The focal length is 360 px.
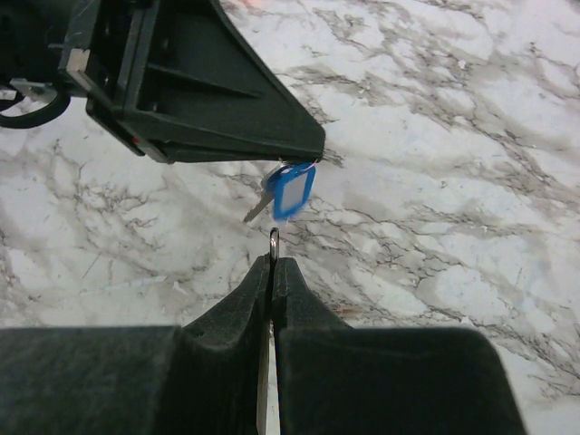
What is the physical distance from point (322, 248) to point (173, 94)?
9.07 inches

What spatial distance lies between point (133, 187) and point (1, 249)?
0.159 meters

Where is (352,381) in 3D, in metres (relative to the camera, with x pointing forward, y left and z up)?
(0.031, -0.005, -0.014)

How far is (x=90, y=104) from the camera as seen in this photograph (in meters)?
0.141

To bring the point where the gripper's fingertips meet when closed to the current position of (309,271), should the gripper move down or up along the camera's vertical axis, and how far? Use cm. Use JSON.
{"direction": "down", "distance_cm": 3.3}

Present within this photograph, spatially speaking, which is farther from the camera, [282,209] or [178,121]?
[282,209]

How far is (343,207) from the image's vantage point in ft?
1.192

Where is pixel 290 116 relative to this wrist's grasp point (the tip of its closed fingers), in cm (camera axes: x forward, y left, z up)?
(0.7, -0.6, 6.3)

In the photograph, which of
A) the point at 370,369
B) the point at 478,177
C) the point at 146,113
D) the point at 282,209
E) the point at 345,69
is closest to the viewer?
the point at 370,369

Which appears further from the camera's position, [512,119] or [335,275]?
[512,119]

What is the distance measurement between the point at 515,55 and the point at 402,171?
19.4 centimetres

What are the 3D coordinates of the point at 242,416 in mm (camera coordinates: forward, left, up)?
(64, 9, -36)

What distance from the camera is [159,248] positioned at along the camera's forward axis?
14.54 inches

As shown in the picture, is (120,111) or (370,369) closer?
(370,369)

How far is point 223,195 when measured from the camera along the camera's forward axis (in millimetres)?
380

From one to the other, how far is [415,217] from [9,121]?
32.0cm

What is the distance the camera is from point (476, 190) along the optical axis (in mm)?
356

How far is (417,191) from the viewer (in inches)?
14.22

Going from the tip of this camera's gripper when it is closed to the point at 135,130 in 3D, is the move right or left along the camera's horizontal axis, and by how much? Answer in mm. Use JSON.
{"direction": "left", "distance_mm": 59}

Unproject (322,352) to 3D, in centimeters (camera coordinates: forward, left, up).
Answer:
(3.3, -0.3, -1.2)

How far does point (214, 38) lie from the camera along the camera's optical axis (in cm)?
16.0

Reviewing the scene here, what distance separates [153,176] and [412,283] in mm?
294

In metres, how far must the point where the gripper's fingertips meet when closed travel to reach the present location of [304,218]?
0.217

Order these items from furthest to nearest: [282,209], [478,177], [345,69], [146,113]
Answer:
[345,69], [478,177], [282,209], [146,113]

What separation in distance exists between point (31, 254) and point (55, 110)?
0.947ft

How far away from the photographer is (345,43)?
423 millimetres

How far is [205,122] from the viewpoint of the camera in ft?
0.501
